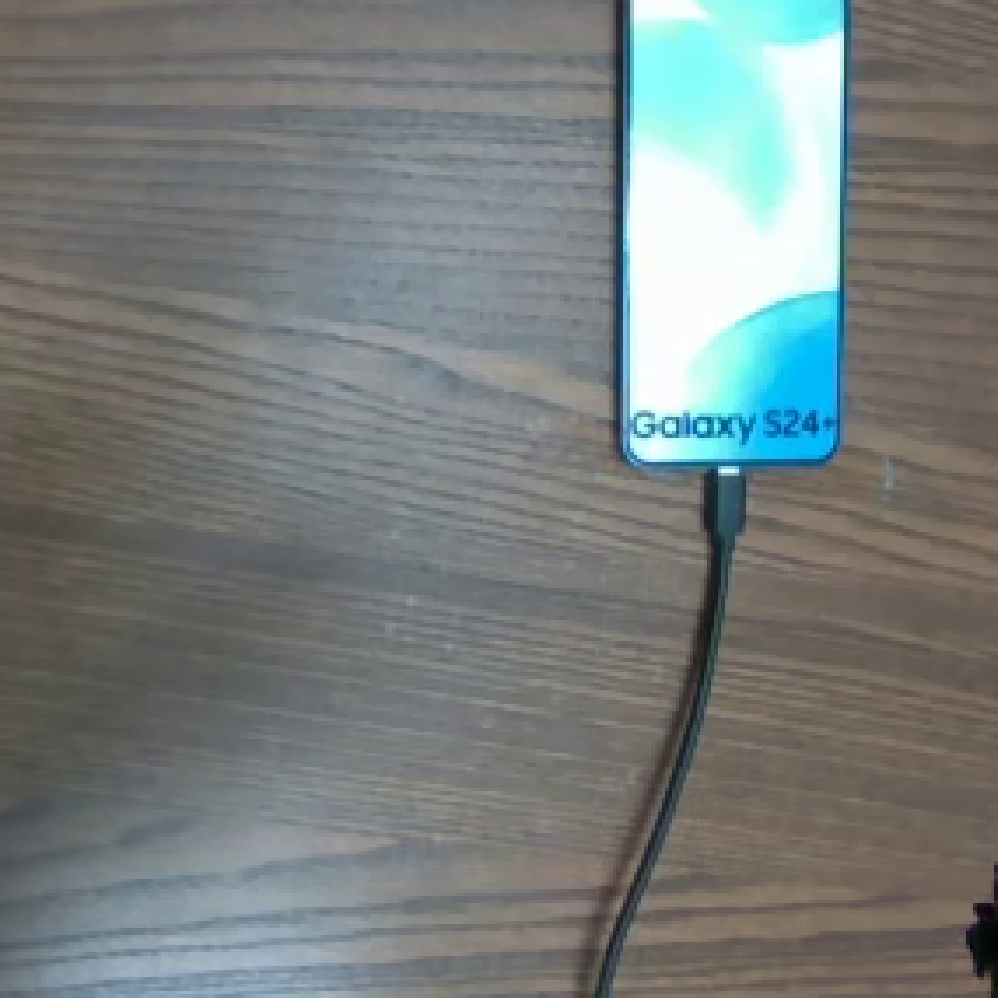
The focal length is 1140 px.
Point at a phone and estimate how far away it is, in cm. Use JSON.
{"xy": [733, 33], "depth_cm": 36.0}
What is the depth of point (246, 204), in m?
0.352
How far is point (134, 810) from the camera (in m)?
0.364
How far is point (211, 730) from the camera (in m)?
0.366
